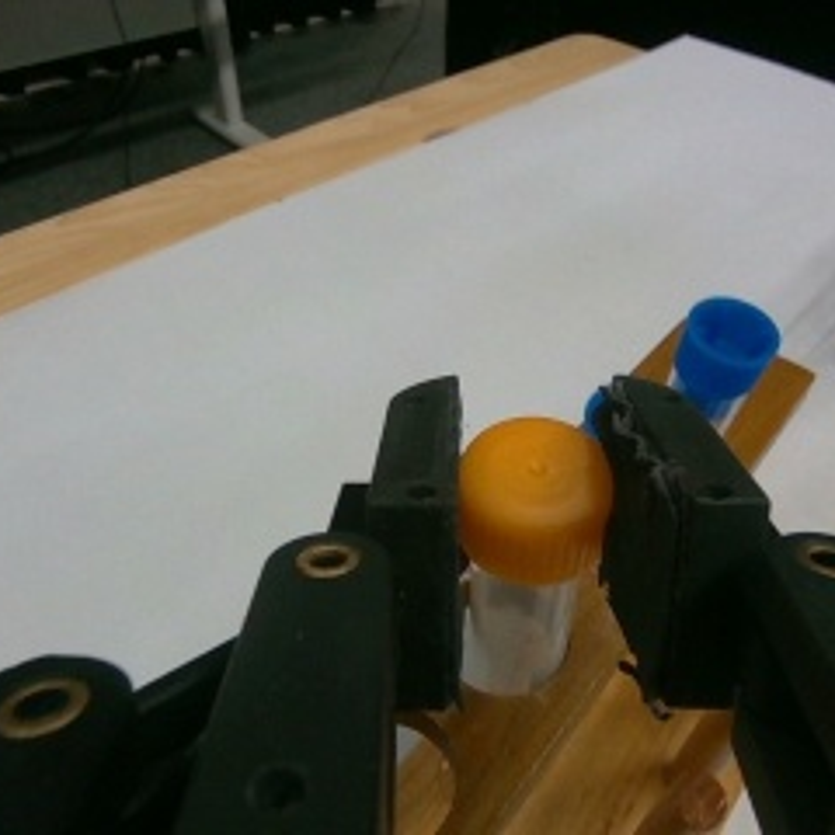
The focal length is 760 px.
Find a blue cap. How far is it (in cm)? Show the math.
Location: (732, 335)
Opposite edges: (684, 341), (763, 367)
Span in pixels = sqrt((763 - 684)^2 + (367 - 341)^2) = 83 px
True span ≈ 1.4 cm
Depth = focal length * true span / span in pixels = 760 * 1.4 / 83 = 12.8 cm
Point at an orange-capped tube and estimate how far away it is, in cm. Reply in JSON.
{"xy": [530, 467], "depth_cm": 8.5}
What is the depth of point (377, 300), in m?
0.335
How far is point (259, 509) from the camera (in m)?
0.250
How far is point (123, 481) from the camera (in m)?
0.256
